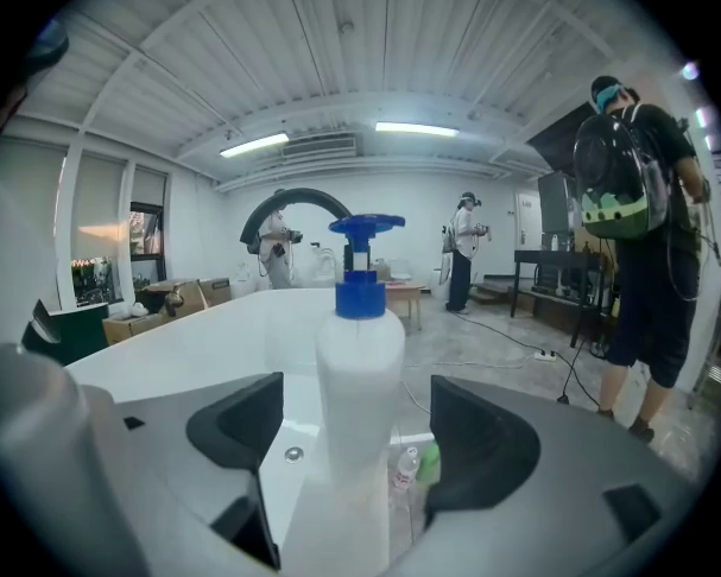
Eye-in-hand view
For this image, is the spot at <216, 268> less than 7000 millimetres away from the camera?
Yes
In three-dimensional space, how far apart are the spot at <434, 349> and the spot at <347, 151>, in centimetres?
Around 321.4 centimetres, point to point.
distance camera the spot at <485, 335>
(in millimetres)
The depth is 1540 millimetres.
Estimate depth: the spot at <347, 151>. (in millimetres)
Looks like 2635 millimetres.
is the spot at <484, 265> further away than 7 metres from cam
No
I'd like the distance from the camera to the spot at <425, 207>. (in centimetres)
324.1 centimetres, roughly.
